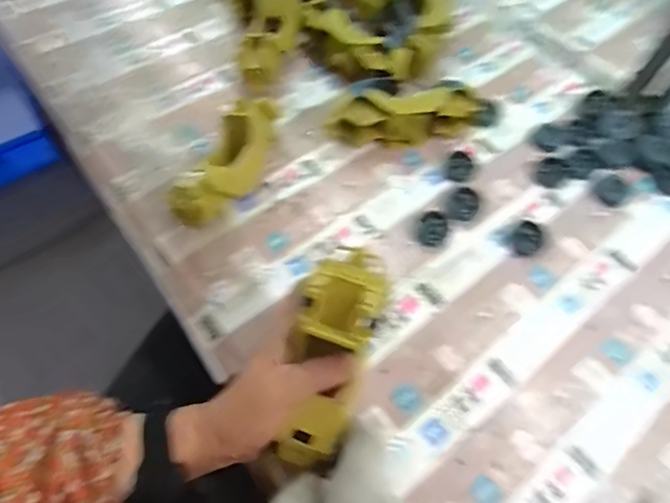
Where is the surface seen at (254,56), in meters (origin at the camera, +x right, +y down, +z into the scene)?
(-0.098, -0.238, 0.549)

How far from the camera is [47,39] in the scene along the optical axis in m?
0.619

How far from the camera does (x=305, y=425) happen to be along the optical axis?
32.4 centimetres

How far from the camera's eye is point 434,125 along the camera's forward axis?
521 millimetres

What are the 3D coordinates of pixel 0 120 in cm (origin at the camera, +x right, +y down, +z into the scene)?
(-119.0, -46.5, 159.3)

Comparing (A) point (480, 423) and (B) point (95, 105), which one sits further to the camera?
(B) point (95, 105)

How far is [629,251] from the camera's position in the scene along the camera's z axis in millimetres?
478

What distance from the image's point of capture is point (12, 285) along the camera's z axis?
123.7 centimetres

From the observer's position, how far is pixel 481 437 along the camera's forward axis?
0.386m

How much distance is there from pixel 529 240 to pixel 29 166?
1.427 m

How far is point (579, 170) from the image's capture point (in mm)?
515

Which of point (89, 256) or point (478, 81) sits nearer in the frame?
point (478, 81)

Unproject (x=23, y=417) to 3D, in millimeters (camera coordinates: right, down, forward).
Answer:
(-222, 118, 319)

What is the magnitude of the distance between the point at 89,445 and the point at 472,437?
0.296 metres

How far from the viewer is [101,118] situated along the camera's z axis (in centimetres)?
54.7

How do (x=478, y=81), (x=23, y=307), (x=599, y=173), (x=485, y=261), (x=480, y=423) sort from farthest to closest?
(x=23, y=307) → (x=478, y=81) → (x=599, y=173) → (x=485, y=261) → (x=480, y=423)

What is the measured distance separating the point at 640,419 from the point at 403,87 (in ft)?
1.378

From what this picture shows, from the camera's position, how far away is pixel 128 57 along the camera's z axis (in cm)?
60.5

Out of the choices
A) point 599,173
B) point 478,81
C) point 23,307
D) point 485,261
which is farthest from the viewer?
point 23,307

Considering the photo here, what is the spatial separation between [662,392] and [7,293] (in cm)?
145.5

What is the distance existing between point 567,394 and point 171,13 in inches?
27.83

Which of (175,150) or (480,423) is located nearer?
(480,423)

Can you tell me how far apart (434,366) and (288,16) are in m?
0.472
